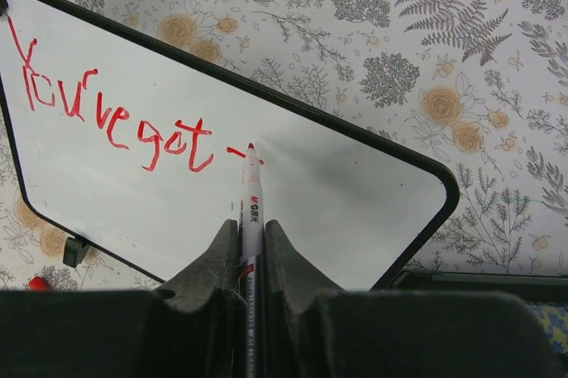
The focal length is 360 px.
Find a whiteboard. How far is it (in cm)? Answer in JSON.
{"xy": [359, 205], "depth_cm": 20.2}
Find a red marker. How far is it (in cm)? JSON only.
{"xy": [40, 282], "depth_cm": 34.4}
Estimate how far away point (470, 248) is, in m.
0.34
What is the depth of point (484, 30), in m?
0.37
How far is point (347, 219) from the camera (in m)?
0.21
